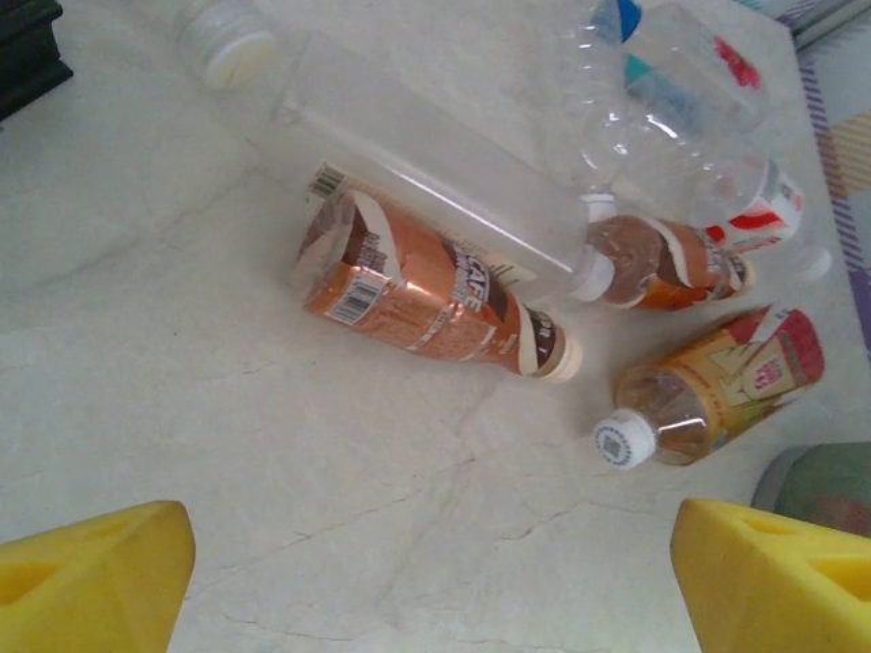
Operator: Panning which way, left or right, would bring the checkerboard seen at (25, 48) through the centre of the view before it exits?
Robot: left
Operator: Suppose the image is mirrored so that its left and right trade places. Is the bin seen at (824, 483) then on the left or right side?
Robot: left
